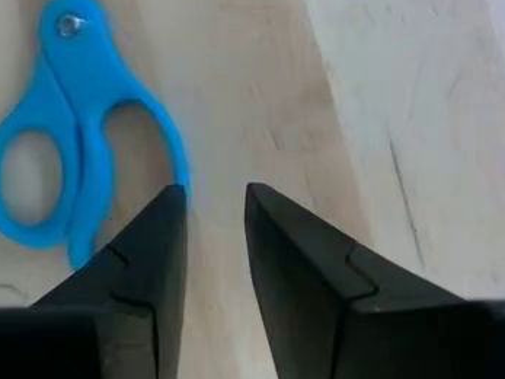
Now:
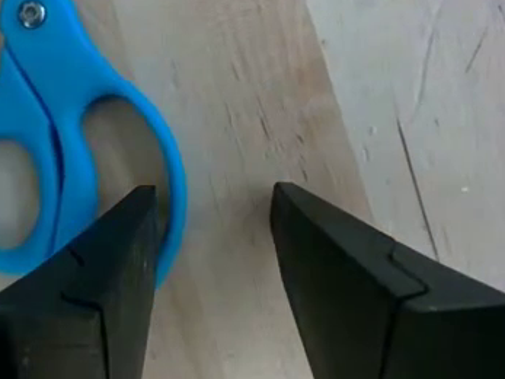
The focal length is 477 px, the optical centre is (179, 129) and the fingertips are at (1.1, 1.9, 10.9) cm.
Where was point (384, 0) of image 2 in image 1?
[381, 31]
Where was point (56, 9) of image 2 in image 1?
[89, 21]
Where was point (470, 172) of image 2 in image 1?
[450, 182]
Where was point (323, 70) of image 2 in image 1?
[327, 89]
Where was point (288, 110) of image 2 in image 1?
[295, 123]
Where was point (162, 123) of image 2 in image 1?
[175, 128]
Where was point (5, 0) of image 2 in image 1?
[45, 11]
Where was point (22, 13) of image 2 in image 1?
[59, 24]
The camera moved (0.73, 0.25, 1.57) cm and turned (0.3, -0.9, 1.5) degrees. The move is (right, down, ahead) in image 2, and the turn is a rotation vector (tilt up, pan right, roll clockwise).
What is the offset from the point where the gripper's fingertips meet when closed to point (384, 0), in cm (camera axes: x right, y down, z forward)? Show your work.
In image 1: (381, 31)
Lens distortion: small
With the camera's turn undone = (381, 31) rotated by (-0.3, 0.9, -1.5) degrees = (387, 28)
Parallax in y = 28 - 0 = 28 px
Pixels from centre = 28 - 129 = -101 px
Depth = (focal length * move down - pixels from centre * move ahead) / parallax = (477 * 0.25 - (-101) * 1.57) / 28 = (119.25 - (-158.57)) / 28 = 277.82 / 28 = 9.9 cm
Right of the camera = (x - centre x) * depth / focal length = (384 - 179) * 9.9 / 477 = 4.3 cm
Down from the camera = (y - centre y) * depth / focal length = (0 - 129) * 9.9 / 477 = -2.7 cm
Offset = (right, down, depth) - fingertips = (4.3, -2.7, 9.9) - (1.1, 1.9, 10.9) = (3.2, -4.6, -1.0) cm
Is that point where the fingertips would close? no
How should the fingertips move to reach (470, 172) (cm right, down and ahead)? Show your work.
In image 1: (450, 182)
Lens distortion: small
With the camera's turn undone = (450, 182) rotated by (-0.3, 0.9, -1.5) degrees = (462, 178)
Parallax in x = 462 - 470 = -8 px, too small to triangulate
Depth by eye ≈ 10.4 cm
Right of the camera = (x - centre x) * depth / focal length = (470 - 179) * 10.4 / 477 = 6.3 cm
Down from the camera = (y - centre y) * depth / focal length = (172 - 129) * 10.4 / 477 = 0.9 cm
Offset = (right, down, depth) - fingertips = (6.3, 0.9, 10.4) - (1.1, 1.9, 10.9) = (5.2, -1.0, -0.5) cm
Is that point where the fingertips would close? no
